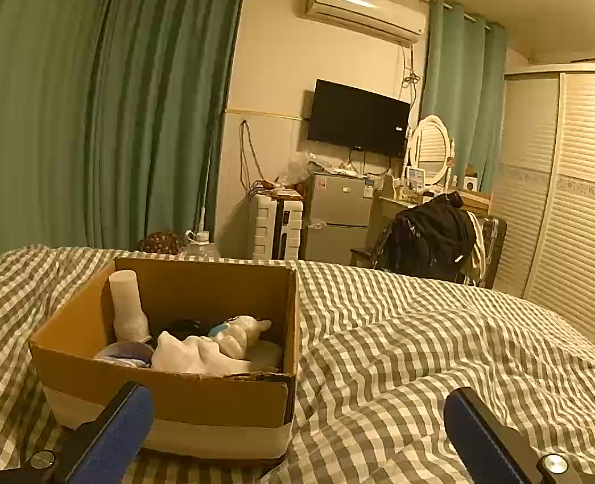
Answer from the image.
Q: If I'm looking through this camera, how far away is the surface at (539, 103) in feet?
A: approximately 7.2 ft
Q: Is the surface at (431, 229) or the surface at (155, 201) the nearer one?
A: the surface at (431, 229)
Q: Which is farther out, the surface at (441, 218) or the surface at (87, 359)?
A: the surface at (441, 218)
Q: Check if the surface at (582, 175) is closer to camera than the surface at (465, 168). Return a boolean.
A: true
